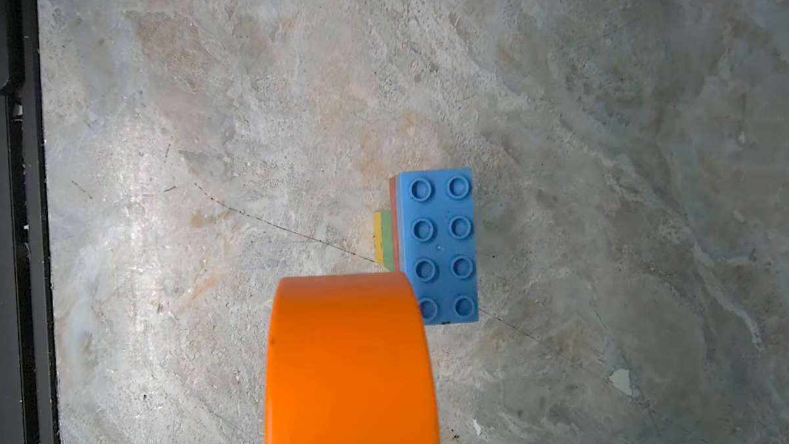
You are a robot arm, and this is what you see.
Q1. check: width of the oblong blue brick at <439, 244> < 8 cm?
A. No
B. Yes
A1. B. Yes

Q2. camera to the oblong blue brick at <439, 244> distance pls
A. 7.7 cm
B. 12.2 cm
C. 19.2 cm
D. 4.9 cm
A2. C. 19.2 cm

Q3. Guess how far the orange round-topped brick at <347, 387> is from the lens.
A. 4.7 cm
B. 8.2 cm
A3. B. 8.2 cm

